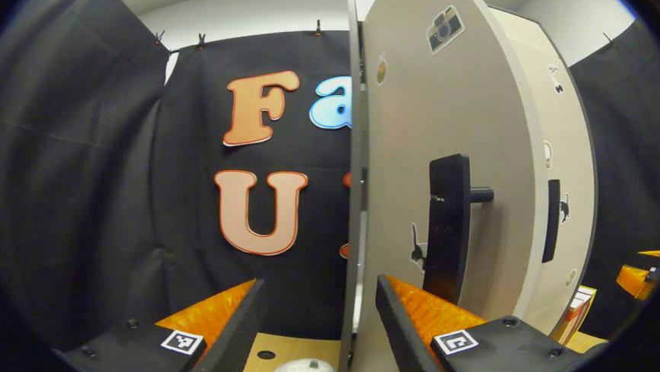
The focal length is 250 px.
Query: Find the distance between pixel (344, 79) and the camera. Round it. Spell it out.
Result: eighty-two centimetres
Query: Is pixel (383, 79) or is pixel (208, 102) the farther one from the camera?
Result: pixel (208, 102)
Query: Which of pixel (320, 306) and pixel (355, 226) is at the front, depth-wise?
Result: pixel (355, 226)
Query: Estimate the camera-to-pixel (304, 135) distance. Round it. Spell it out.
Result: eighty-one centimetres
